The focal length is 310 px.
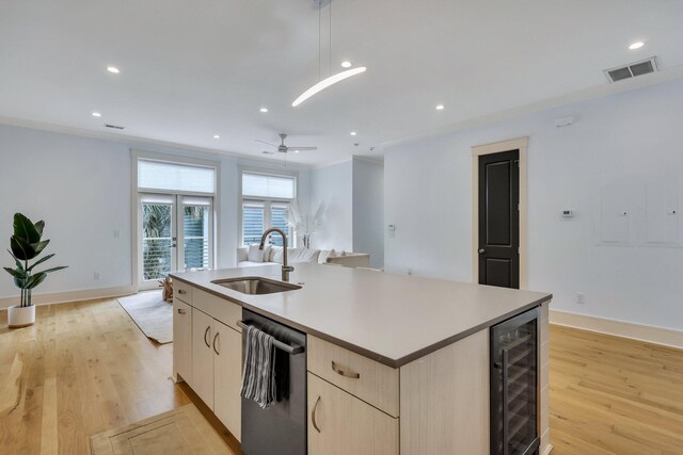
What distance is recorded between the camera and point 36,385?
2.49 metres

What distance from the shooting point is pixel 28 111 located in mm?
4375

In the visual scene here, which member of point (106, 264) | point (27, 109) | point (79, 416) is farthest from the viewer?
point (106, 264)

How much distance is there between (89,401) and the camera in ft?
7.47

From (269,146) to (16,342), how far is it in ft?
15.2

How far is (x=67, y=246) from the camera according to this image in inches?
203

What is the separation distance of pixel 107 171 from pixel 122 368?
4142 millimetres

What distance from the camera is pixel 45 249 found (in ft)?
16.4

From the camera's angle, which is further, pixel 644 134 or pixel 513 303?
pixel 644 134

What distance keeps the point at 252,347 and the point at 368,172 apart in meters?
6.66

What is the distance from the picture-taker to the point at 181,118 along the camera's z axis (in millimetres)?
4648

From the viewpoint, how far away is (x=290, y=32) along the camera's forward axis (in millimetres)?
2566

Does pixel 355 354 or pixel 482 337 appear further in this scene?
pixel 482 337

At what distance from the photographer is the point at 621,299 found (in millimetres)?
3500

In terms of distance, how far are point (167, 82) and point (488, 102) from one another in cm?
392

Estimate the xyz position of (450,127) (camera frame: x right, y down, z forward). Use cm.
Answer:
(177, -163, 503)

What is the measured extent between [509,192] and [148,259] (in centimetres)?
644

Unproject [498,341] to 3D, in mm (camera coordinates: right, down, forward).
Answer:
(655, 475, 1290)

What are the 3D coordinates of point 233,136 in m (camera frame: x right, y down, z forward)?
(-1.97, -1.65, 5.63)

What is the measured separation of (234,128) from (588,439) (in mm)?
5454

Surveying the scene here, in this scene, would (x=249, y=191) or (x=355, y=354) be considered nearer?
(x=355, y=354)

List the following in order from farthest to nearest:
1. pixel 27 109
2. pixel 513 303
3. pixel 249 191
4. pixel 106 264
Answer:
1. pixel 249 191
2. pixel 106 264
3. pixel 27 109
4. pixel 513 303

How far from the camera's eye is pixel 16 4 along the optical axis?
7.38 ft
